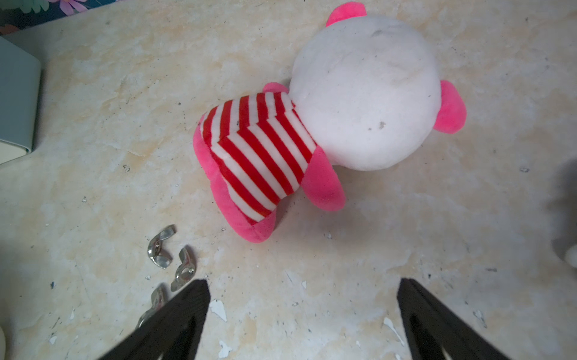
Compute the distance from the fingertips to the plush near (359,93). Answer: 10.8 centimeters
